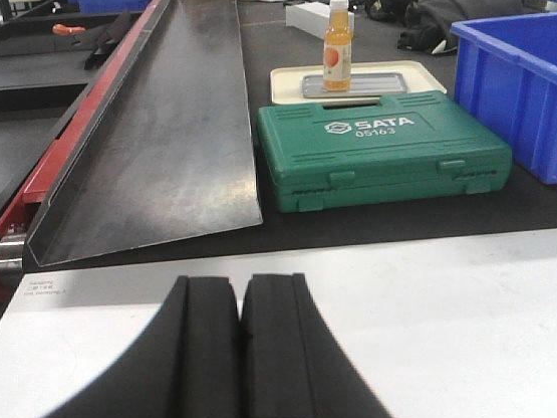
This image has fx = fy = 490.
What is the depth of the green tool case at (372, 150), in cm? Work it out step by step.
True size ≈ 33.5 cm
Opposite edges: (267, 160), (500, 139)
Apparent size = √((500 - 267)² + (160 - 139)²) = 234 px
Depth = focal length × true size / apparent size = 490 × 33.5 / 234 = 70.1 cm
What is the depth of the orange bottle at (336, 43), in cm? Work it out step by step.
True size ≈ 5.6 cm
Opposite edges: (324, 43), (350, 44)
Apparent size = √((350 - 324)² + (44 - 43)²) = 26 px
Depth = focal length × true size / apparent size = 490 × 5.6 / 26 = 105.5 cm
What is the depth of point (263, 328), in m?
0.094
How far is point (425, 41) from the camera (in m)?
1.367
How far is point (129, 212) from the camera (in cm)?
71.2
